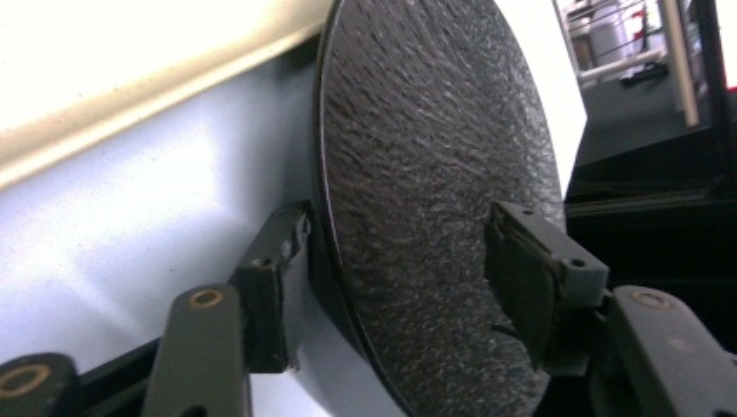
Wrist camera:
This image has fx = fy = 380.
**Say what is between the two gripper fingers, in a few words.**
A rough-textured plate with a curved edge

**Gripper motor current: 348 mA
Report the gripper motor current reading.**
348 mA

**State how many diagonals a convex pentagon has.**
A convex pentagon has five diagonals.

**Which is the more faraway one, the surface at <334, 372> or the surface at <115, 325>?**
the surface at <334, 372>

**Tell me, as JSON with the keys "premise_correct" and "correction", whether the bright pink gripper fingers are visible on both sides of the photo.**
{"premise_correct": false, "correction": "Gripper fingers are visible on both sides, but they are dark grey or black, not bright pink."}

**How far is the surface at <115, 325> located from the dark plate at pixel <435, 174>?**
about 4.8 inches

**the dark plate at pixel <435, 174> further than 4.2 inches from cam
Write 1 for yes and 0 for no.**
1

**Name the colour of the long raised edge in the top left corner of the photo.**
Cream or pale yellow

